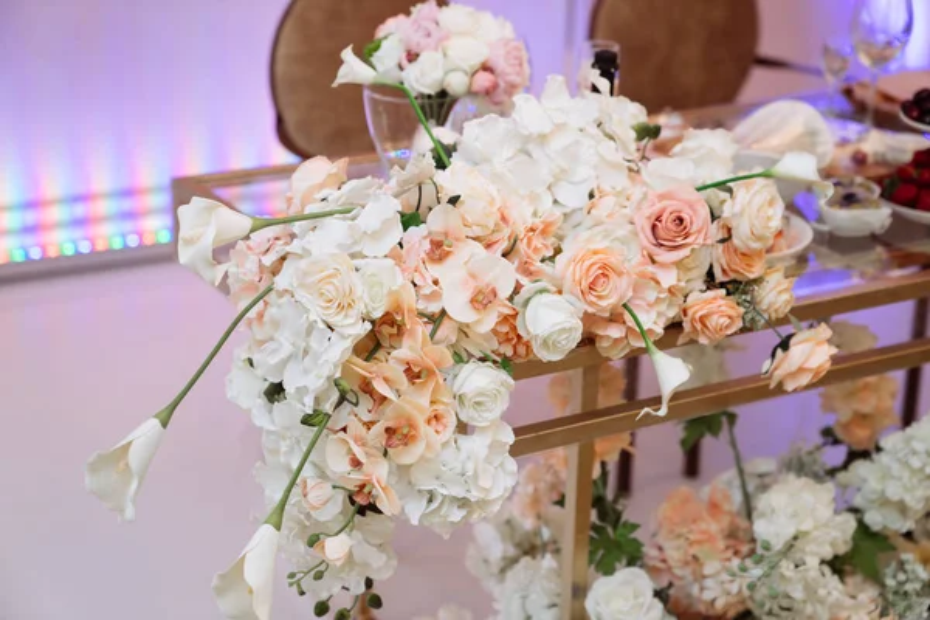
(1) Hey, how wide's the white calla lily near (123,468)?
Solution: 0.2 ft
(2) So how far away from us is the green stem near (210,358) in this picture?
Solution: 6.3 ft
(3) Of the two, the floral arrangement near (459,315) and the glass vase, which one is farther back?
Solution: The glass vase
